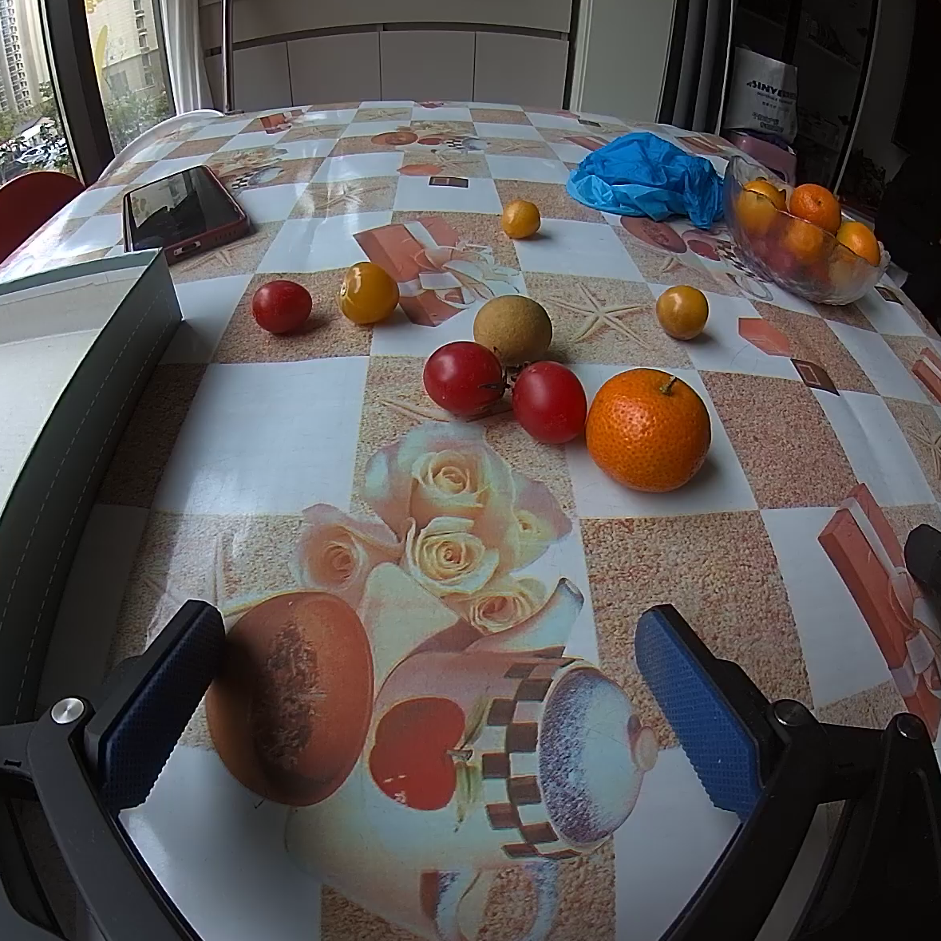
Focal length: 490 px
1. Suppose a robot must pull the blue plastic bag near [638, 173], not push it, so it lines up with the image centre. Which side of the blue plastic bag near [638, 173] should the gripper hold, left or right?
left
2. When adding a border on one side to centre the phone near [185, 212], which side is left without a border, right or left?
right
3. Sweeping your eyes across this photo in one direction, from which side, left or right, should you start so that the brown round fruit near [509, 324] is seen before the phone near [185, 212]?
right
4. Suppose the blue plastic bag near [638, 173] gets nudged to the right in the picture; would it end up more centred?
no
